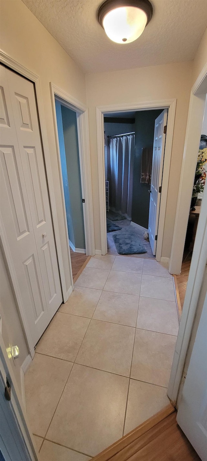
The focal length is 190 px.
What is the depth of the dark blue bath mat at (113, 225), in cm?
409.2
